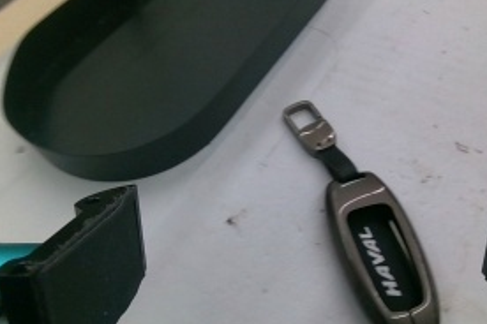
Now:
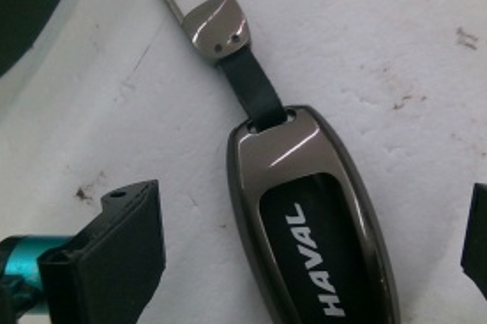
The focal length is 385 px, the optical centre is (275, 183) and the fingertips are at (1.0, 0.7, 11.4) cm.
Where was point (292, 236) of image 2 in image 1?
[363, 245]
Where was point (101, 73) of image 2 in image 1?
[247, 157]
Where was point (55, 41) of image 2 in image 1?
[223, 141]
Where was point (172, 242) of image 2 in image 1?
[284, 252]
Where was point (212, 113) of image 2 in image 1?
[312, 180]
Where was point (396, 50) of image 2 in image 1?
[419, 152]
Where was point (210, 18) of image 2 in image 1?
[314, 130]
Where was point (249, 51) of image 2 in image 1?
[336, 147]
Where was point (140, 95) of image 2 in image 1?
[269, 170]
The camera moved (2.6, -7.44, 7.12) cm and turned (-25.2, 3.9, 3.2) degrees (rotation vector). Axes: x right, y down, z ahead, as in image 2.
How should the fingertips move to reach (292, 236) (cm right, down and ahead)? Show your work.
Match in image 1: (363, 245)
Lens distortion: small
Without the rotation = (363, 245) rotated by (25.2, -3.9, -3.2) degrees = (336, 68)
Shift in y = 68 − 236 = -168 px
Pixels from centre = 68 − 183 = -115 px
Depth = (focal length × move down − pixels from centre × move ahead) ÷ shift = (385 × (-7.44) − (-115) × 7.12) ÷ (-168) = (-2864.4 − (-818.8)) ÷ (-168) = -2045.6 ÷ (-168) = 12.2 cm
Right of the camera = (x − centre x) × depth ÷ focal length = (292 − 275) × 12.2 ÷ 385 = 0.5 cm
Down from the camera = (y − centre y) × depth ÷ focal length = (236 − 183) × 12.2 ÷ 385 = 1.7 cm
From the fingertips = (right, down, depth) − fingertips = (0.5, 1.7, 12.2) − (1.0, 0.7, 11.4) = (-0.5, 1.0, 0.8) cm
Between the fingers? maybe
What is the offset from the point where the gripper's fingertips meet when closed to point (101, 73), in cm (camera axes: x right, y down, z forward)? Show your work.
Match in image 1: (247, 157)
Lens distortion: small
Without the rotation = (247, 157) rotated by (25.2, -3.9, -3.2) degrees = (207, -29)
Shift in x = 207 − 101 = 106 px
Pixels from centre = 207 − 275 = -68 px
Depth = (focal length × move right − pixels from centre × move ahead) ÷ shift = (385 × 2.6 − (-68) × 7.12) ÷ 106 = (1001 − (-484.16)) ÷ 106 = 1485.16 ÷ 106 = 14.0 cm
Right of the camera = (x − centre x) × depth ÷ focal length = (101 − 275) × 14.0 ÷ 385 = -6.3 cm
Down from the camera = (y − centre y) × depth ÷ focal length = (73 − 183) × 14.0 ÷ 385 = -4.0 cm
From the fingertips = (right, down, depth) − fingertips = (-6.3, -4.0, 14.0) − (1.0, 0.7, 11.4) = (-7.3, -4.7, 2.6) cm
Between the fingers? no
